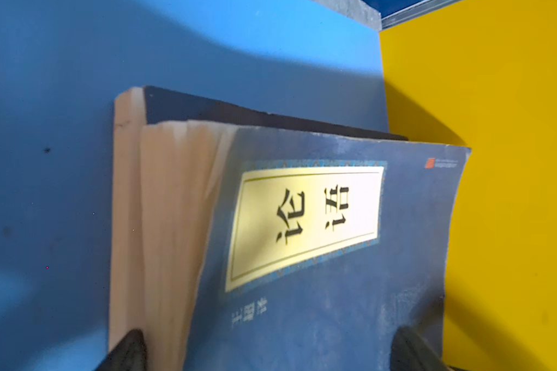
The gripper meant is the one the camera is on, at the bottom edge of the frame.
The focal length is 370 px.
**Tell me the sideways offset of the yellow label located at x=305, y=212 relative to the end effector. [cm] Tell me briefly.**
Close to 1.2 cm to the right.

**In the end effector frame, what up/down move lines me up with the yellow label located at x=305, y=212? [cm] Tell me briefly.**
1.5 cm up relative to the gripper axis.

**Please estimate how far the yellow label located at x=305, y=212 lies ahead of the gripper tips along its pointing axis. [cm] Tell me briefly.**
Roughly 3.4 cm ahead of the tips.

